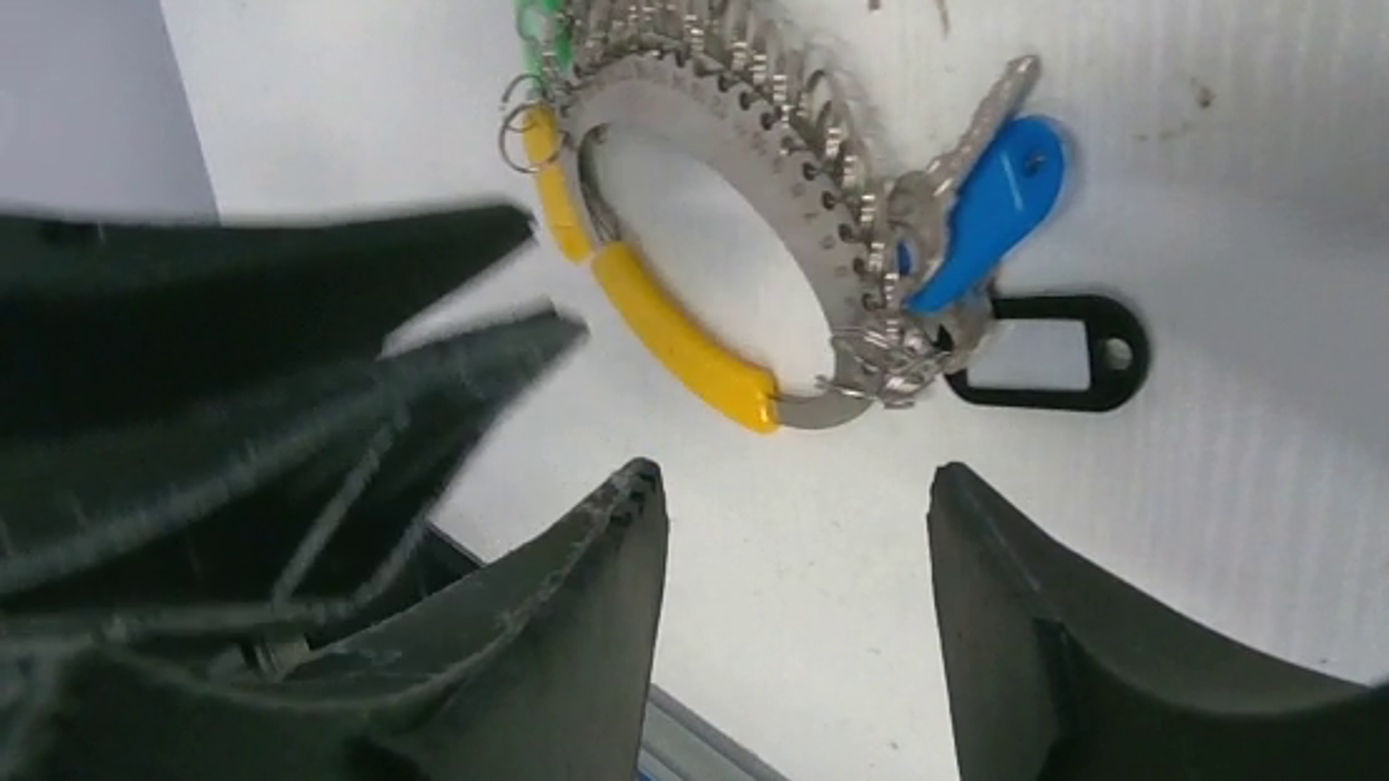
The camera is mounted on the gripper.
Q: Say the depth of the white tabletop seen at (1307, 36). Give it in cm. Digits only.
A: 14.2
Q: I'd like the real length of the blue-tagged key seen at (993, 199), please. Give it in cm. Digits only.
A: 4.6
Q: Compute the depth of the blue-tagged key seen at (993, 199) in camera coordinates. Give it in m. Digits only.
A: 0.184
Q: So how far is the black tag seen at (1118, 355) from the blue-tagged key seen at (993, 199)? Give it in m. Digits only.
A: 0.037
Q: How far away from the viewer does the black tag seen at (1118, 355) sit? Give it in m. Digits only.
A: 0.180
